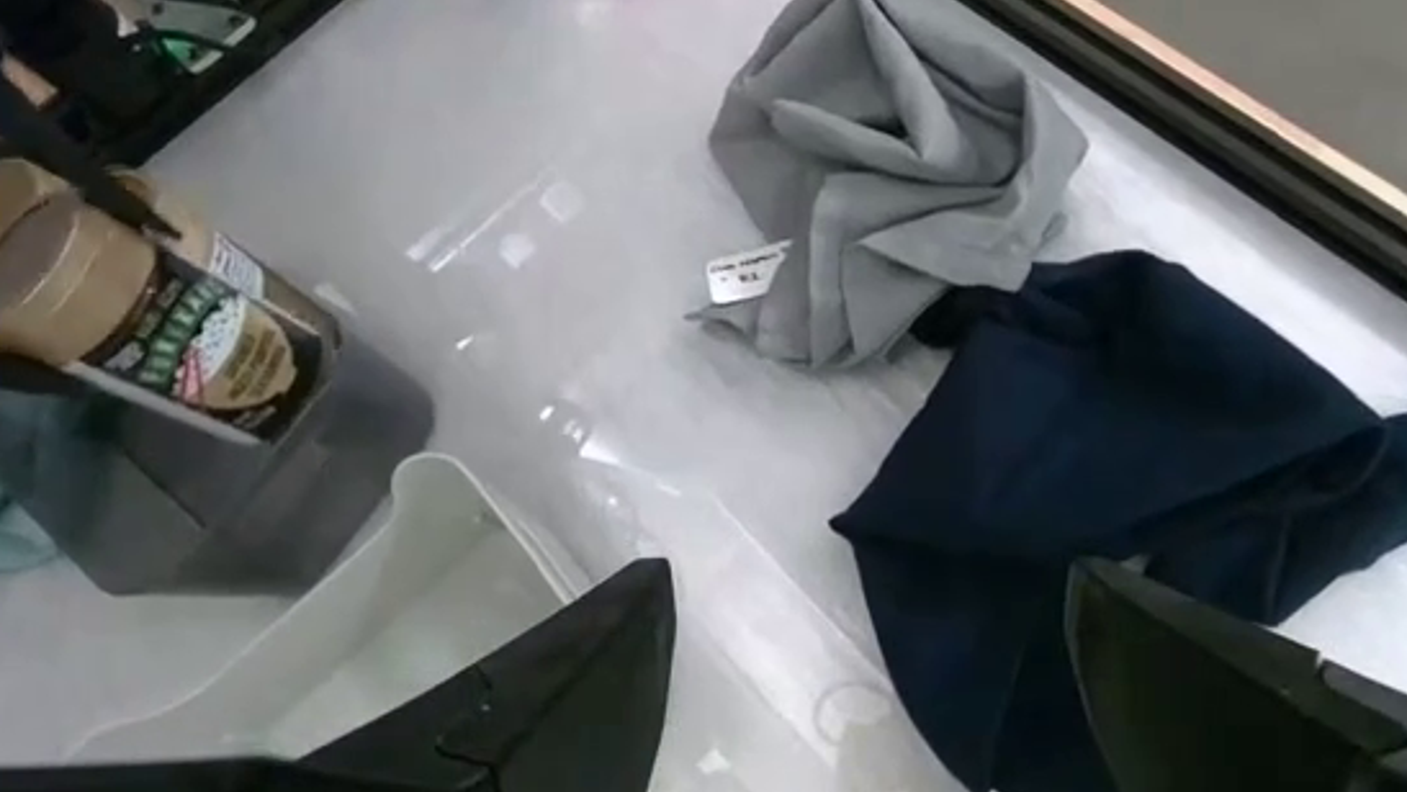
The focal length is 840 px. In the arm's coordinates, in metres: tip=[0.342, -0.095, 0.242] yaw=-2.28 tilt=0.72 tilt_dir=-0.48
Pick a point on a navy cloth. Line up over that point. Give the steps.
Navy cloth: pixel (1171, 474)
Going straight down, the gripper lands at: (942, 691)
Offset right in the picture ≈ 0.085 m
Offset up in the picture ≈ 0.070 m
Picture right, in the arm's axes = (cos(yaw), sin(yaw)) = (cos(-2.28), sin(-2.28)) = (-0.651, -0.759)
Picture up, in the arm's axes = (-sin(yaw), cos(yaw)) = (0.759, -0.651)
Move = offset right * picture right + offset up * picture up = 0.085 * (-0.651, -0.759) + 0.070 * (0.759, -0.651) = (-0.002, -0.110) m
New position = tip + move = (0.342, -0.095) + (-0.002, -0.110) = (0.340, -0.205) m
Distance to move = sqrt((-0.002)^2 + (-0.110)^2) = 0.110 m
Already lined up (within 0.02 m)? 0.110 >= 0.02, so no
